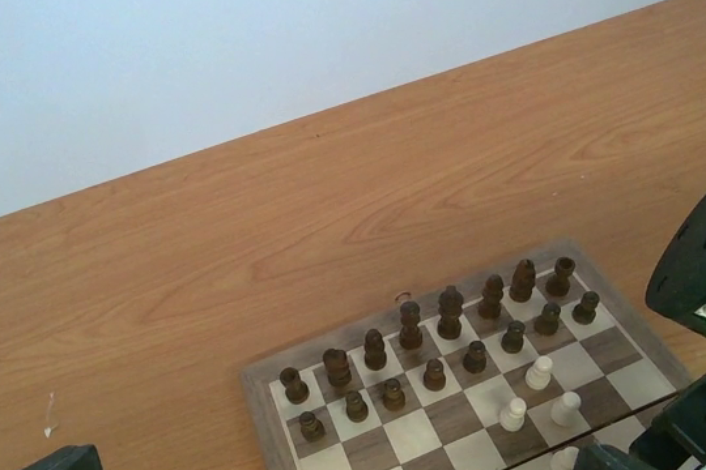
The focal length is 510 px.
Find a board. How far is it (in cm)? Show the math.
Position in the image: (383, 468)
Edge pixels: (267, 468), (637, 314)
Size in pixels = √((637 - 267)² + (468 - 314)²) = 401 px
Real size ≈ 28.5 cm
Depth = focal length · real size / size in pixels = 510 · 28.5 / 401 = 36.2 cm
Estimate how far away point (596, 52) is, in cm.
58.0
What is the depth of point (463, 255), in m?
0.449
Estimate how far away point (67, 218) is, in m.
0.547
